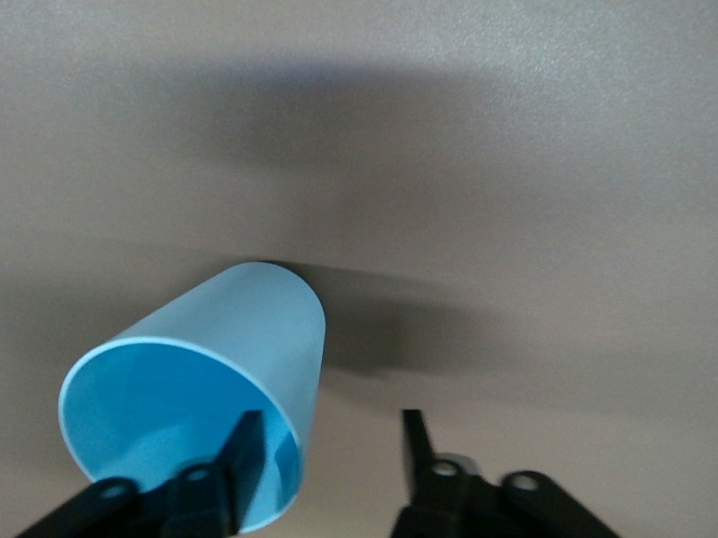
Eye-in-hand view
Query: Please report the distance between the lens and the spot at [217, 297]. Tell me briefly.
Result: Roughly 15.0 cm.
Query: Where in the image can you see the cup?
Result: [209, 393]
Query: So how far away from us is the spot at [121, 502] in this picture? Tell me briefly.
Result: It's 10.2 cm away.
